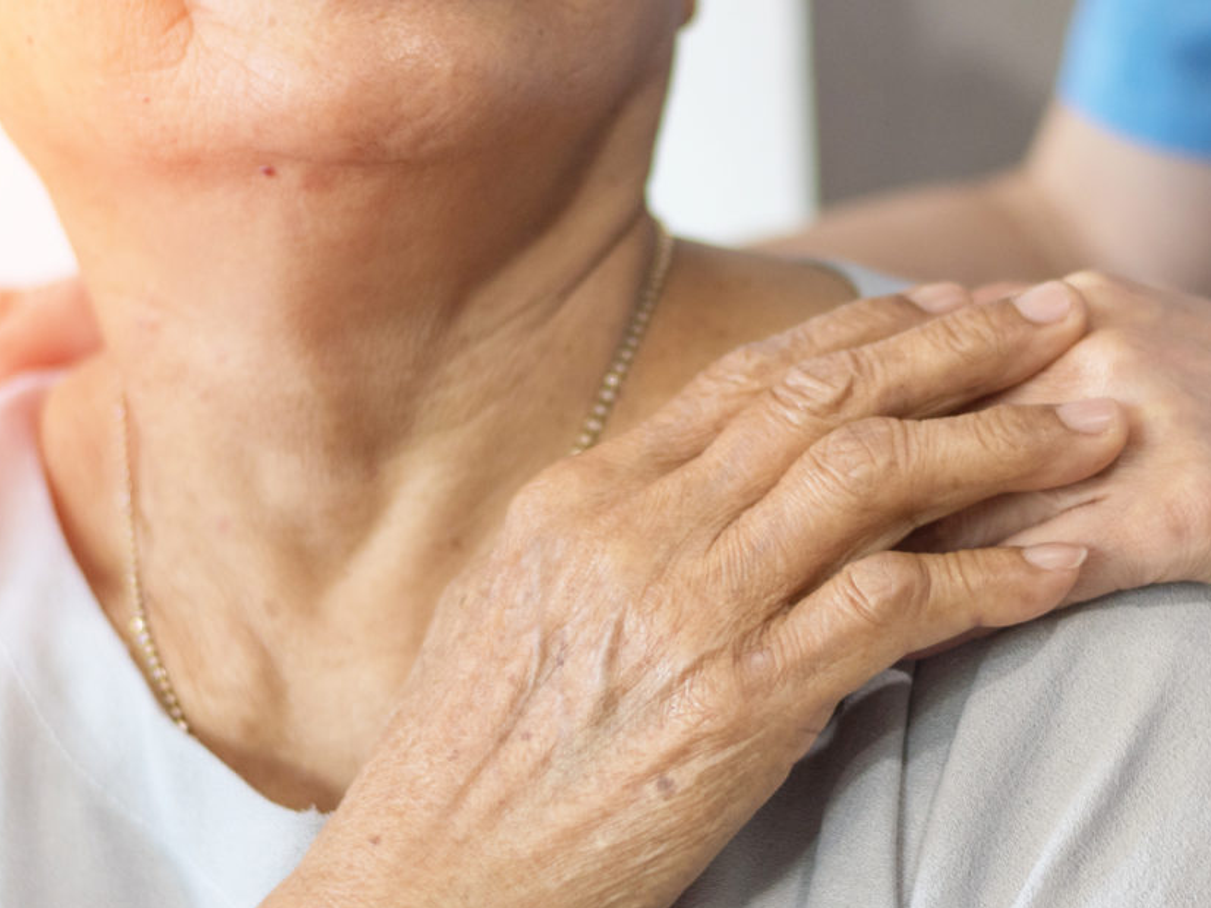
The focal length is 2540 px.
the camera and the necklace chain more than 200 mm apart?
Yes.
At what distance from the camera does the spot at pixel (1018, 567) appear?
Around 428 mm.
How far do you reckon the spot at pixel (1027, 498) is from the necklace chain located at (583, 443)?
I'd say 97 mm.
Let me know the depth of the spot at pixel (69, 34).
Roughly 446 mm.
please estimate depth for the spot at pixel (712, 590)
Roughly 422 mm.
Checking: how far is the spot at pixel (1027, 498) from my camera right now?
442 mm from the camera.
